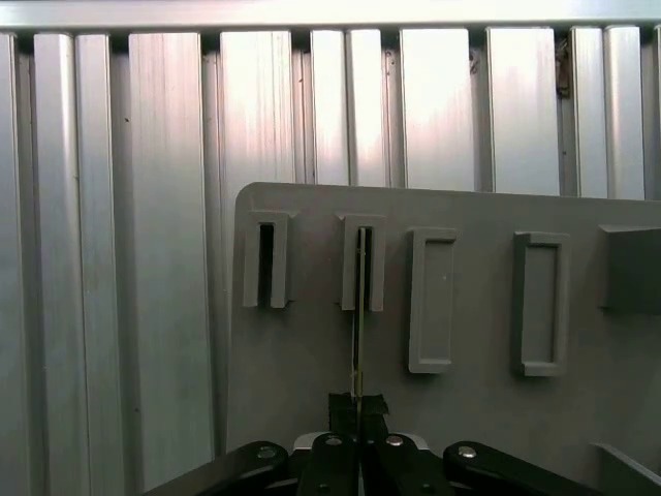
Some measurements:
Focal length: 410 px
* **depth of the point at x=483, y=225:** 17.2 centimetres.
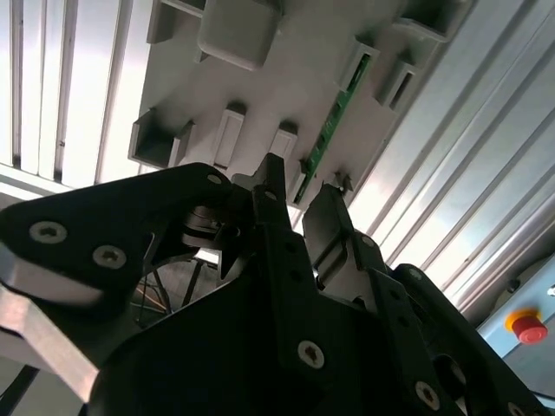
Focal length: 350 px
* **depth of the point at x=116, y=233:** 7.6 centimetres.
